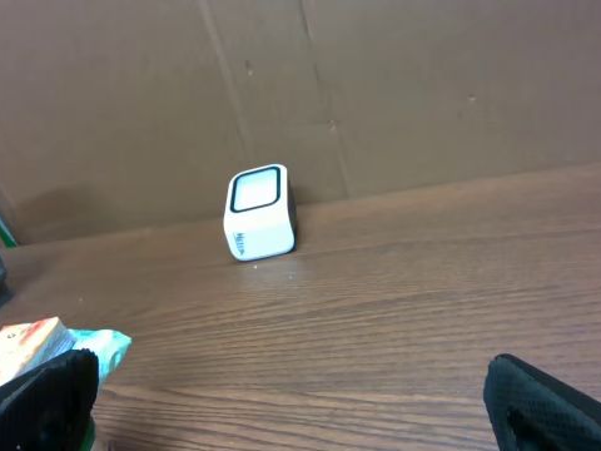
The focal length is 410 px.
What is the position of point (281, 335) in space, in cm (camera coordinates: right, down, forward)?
(-1.9, 10.7, 39.7)

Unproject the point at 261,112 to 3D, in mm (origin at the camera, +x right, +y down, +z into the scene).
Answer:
(-61, -175, 625)

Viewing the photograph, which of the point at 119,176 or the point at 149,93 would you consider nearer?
the point at 149,93

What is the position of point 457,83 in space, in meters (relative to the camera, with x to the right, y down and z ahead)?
(0.205, -0.186, 0.531)

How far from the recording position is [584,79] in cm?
49.2

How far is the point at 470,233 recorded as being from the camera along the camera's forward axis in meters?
0.465

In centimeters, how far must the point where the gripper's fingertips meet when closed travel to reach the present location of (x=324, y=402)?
24.1

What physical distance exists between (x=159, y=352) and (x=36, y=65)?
1.926 feet

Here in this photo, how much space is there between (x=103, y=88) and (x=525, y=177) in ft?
2.213

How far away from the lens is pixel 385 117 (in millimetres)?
577

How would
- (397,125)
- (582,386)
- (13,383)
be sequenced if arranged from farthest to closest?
(397,125), (582,386), (13,383)

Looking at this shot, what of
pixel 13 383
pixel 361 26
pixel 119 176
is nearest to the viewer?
pixel 13 383

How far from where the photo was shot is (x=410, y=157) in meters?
0.595

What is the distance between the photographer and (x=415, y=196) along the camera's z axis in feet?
1.943

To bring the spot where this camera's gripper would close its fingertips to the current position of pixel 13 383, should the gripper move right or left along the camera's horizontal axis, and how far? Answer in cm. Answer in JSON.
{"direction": "left", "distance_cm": 5.1}

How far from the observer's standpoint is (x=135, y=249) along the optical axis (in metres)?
0.705

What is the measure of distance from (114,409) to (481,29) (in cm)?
57.9

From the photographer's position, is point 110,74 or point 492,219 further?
point 110,74

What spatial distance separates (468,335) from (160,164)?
587mm

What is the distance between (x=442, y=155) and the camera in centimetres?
58.1

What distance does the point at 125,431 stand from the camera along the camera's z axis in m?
0.340

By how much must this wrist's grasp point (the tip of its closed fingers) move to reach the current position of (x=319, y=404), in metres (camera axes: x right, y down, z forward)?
(0.017, 0.103, 0.217)

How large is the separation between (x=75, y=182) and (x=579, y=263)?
0.837m

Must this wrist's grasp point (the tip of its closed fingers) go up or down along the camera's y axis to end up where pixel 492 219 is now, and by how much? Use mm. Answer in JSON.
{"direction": "up", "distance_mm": 41}

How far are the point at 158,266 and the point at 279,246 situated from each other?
20.9cm

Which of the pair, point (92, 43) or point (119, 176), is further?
point (119, 176)

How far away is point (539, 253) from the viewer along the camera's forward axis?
0.400 metres
